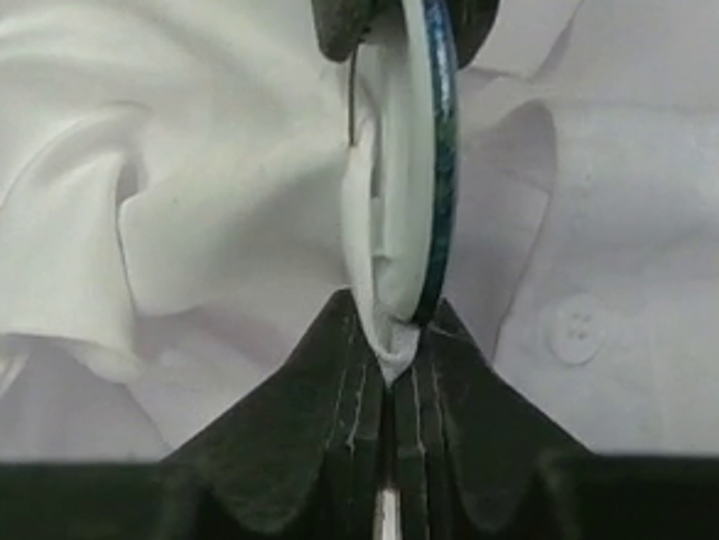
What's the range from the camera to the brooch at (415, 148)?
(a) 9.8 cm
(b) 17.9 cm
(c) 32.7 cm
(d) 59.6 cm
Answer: a
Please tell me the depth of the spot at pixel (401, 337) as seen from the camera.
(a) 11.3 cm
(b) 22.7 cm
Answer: a
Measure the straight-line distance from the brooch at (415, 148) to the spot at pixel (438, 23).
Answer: 1.3 cm
